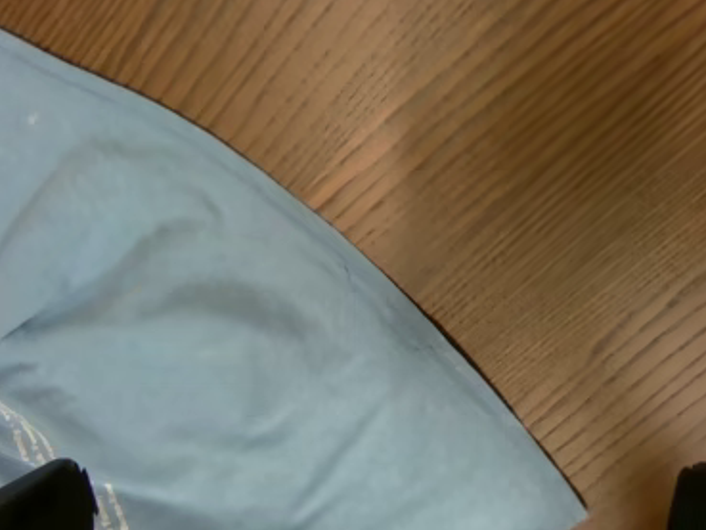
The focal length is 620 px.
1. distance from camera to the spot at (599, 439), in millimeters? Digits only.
344
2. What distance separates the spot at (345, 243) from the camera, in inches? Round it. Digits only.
13
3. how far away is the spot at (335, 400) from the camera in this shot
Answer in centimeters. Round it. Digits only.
36
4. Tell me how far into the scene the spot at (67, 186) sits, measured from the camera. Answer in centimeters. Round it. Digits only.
35
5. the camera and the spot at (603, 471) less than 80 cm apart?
yes
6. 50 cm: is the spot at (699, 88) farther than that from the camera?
no
